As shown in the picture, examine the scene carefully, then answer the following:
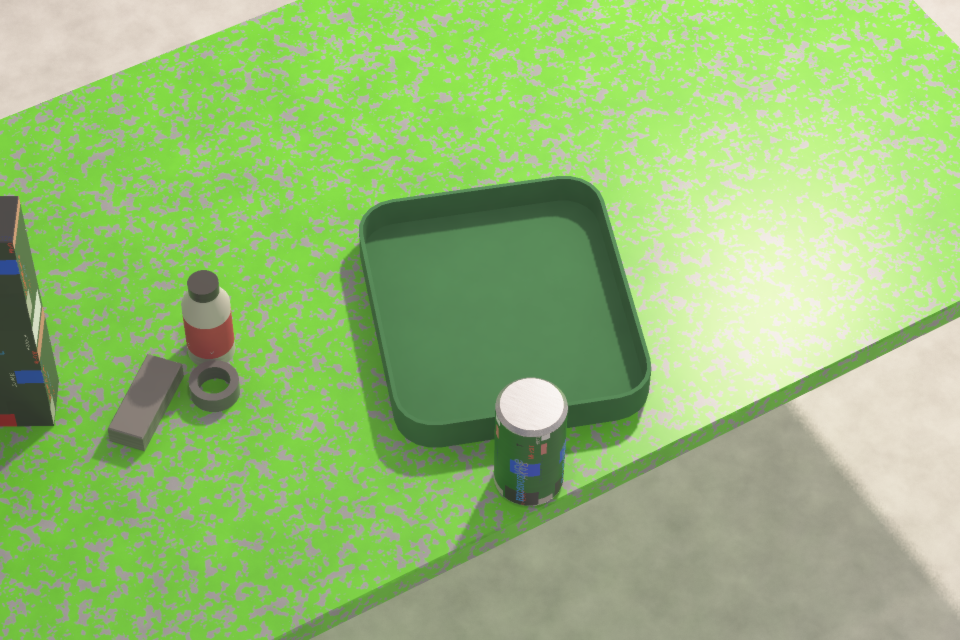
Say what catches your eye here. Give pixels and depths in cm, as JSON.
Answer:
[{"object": "tray", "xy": [501, 306], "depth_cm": 242.4}, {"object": "can", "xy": [530, 441], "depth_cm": 219.5}]

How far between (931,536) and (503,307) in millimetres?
857

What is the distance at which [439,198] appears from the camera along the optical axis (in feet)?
8.11

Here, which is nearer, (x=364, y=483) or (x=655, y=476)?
(x=364, y=483)

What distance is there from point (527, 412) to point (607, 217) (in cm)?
32.6

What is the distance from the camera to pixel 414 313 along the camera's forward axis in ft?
7.93

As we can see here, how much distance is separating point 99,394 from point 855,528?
1093 mm

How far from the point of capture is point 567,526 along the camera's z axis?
3.03 meters

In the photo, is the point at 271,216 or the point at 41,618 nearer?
the point at 41,618

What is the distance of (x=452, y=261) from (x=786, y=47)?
0.47 meters

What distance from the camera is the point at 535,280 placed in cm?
244.5

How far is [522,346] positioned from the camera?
2.39m

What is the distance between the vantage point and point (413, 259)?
2.46 metres

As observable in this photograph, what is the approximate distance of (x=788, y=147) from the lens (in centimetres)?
256.1

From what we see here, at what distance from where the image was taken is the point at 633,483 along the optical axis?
3.07 metres

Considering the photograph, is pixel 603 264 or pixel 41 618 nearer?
pixel 41 618

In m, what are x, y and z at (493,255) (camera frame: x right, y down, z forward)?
(0.014, -0.065, 2.464)

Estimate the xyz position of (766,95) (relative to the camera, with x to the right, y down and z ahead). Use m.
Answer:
(0.308, -0.241, 2.607)
